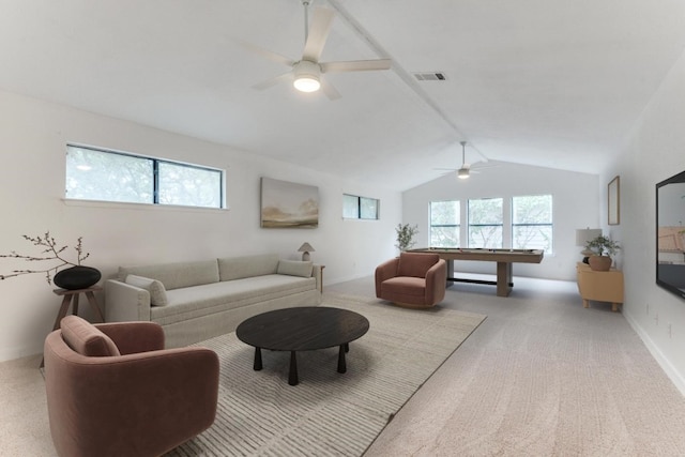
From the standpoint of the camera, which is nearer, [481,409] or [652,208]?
[481,409]

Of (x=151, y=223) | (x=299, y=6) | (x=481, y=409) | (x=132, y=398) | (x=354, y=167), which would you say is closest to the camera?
(x=132, y=398)

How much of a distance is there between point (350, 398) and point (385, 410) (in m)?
0.28

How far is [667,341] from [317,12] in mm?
3809

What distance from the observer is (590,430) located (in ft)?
6.17

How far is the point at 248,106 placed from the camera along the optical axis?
3885mm

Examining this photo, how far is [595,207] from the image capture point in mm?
7340

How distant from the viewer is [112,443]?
1412 mm

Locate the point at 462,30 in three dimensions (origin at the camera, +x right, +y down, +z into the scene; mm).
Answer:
(986, -1621, 2537)

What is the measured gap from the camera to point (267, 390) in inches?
92.7

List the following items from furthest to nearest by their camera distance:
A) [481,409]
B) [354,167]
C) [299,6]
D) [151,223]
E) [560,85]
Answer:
[354,167] → [151,223] → [560,85] → [299,6] → [481,409]

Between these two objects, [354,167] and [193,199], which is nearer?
[193,199]

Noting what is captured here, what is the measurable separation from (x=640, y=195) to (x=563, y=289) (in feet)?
11.3

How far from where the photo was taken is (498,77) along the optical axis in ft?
10.6

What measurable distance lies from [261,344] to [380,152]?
491 centimetres

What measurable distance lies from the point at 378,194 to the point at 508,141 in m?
3.63

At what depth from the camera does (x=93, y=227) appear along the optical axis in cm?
347

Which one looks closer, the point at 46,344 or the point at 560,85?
the point at 46,344

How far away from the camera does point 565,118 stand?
395cm

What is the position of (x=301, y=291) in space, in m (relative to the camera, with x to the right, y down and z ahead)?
(-0.61, 0.94, 4.60)

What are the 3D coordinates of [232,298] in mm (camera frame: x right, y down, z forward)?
(-1296, 822, 3660)

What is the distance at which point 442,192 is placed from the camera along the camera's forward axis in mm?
9367

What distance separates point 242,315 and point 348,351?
4.79ft
